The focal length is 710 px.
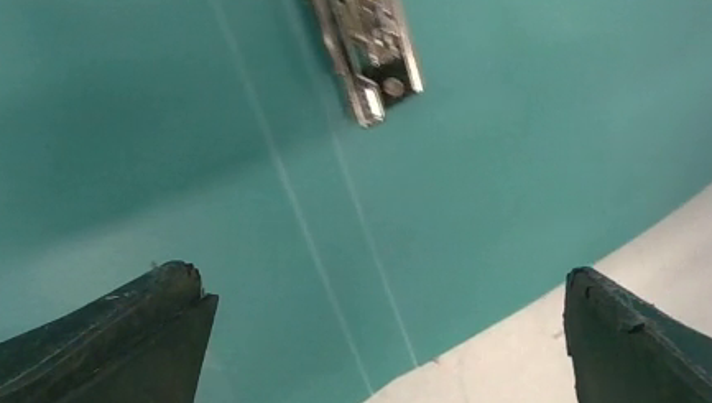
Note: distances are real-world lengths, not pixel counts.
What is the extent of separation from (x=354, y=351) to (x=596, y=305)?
0.15 m

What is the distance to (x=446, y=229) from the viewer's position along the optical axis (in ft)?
0.88

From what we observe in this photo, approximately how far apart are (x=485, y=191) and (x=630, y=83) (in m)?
0.08

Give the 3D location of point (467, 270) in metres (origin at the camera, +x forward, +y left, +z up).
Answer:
(0.279, -0.045, -0.027)

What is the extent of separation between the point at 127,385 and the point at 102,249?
0.11 meters

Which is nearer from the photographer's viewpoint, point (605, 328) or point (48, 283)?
point (605, 328)

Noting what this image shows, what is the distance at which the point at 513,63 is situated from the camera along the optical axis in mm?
262

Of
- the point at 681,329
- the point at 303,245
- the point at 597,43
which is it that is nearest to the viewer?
the point at 681,329

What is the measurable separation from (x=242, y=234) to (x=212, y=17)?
0.07m

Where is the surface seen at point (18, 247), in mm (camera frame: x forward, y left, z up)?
(205, 94, -13)

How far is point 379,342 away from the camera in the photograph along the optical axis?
0.27 meters

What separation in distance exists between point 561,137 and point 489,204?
0.137 feet

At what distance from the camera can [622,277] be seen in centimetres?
32.1

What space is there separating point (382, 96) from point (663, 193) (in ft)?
0.52

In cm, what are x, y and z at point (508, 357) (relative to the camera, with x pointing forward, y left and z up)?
(30.1, -6.6, -6.7)

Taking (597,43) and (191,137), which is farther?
(597,43)

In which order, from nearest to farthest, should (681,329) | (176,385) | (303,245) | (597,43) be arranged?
(681,329), (176,385), (303,245), (597,43)

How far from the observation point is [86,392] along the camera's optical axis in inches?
3.86

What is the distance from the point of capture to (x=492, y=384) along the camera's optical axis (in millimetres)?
302

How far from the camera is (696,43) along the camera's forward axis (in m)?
0.30

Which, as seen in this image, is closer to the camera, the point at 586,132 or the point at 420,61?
the point at 420,61

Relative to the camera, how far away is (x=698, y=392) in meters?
0.08

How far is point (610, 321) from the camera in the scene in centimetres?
11.2
